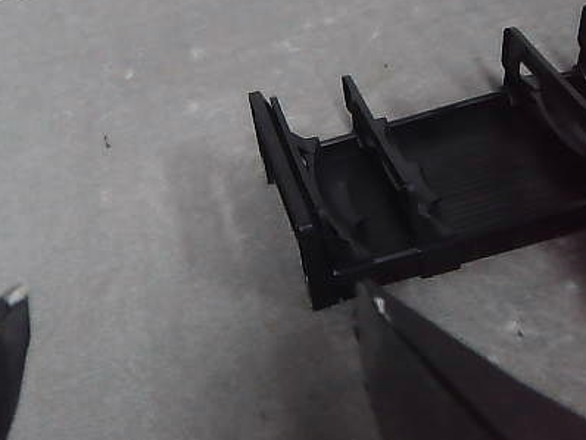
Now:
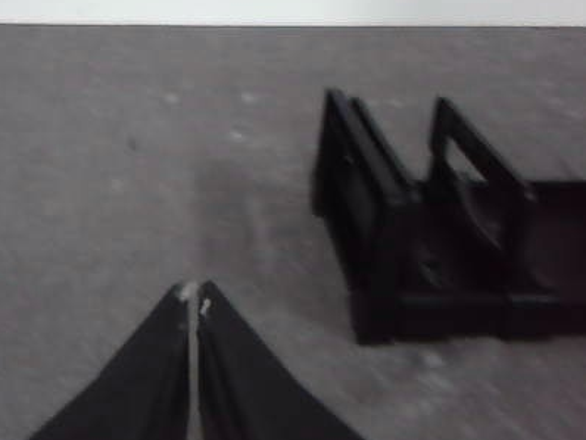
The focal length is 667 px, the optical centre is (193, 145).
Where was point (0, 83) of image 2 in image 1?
out of view
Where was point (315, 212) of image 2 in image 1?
[269, 180]
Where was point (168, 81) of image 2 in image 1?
[123, 51]
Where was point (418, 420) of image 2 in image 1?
[360, 367]
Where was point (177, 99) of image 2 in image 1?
[135, 74]
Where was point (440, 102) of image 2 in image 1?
[344, 79]
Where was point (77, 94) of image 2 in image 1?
[47, 93]
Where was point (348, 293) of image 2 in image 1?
[302, 261]
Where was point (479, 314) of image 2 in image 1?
[399, 265]
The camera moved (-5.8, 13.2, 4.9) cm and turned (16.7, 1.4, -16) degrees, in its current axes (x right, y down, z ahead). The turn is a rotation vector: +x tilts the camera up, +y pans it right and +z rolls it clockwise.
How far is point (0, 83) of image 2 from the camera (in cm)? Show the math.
In image 1: out of view, so can't triangulate
Estimated depth ≈ 56.8 cm
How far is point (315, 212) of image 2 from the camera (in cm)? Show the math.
In image 1: (269, 180)
Lens distortion: small
Corrected for the turn = (269, 180) rotated by (-16.7, -1.4, 16) degrees = (215, 400)
Disparity in y = 400 − 212 = 188 px
Pixels from centre = 400 − 145 = 255 px
Depth = (focal length × move down − pixels from centre × move ahead) ÷ disparity = (667 × 13.2 − 255 × 4.9) ÷ 188 = (8804.4 − 1249.5) ÷ 188 = 7554.9 ÷ 188 = 40.2 cm
